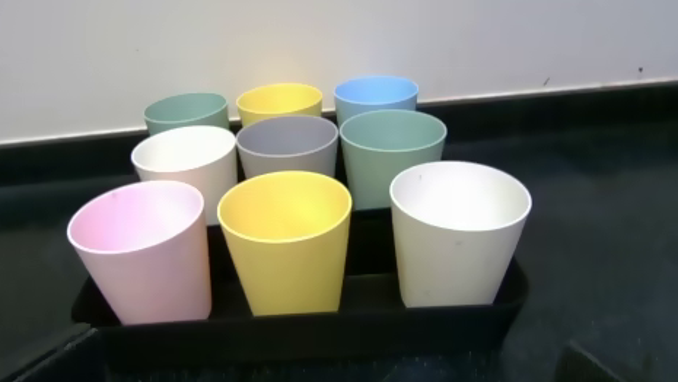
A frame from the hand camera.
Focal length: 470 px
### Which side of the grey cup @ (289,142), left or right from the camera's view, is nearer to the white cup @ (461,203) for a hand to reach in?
Right

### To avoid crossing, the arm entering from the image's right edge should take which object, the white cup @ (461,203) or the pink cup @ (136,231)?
The white cup

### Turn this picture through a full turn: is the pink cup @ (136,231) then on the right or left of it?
Left

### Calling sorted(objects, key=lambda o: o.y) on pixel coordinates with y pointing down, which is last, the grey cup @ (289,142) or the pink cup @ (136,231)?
The pink cup

